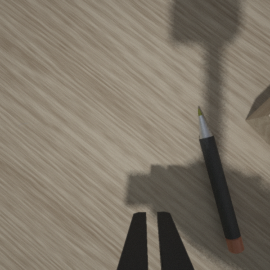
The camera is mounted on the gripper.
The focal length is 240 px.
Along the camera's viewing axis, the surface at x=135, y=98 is 19.4 cm out.
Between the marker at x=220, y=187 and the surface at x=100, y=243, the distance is 10.4 cm.
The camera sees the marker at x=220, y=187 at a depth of 17.5 cm.
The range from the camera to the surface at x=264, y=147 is 18.5 cm.
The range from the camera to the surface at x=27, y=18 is 20.3 cm.
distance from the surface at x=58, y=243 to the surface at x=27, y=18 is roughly 18.7 cm
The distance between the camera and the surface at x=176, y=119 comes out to 19.1 cm.
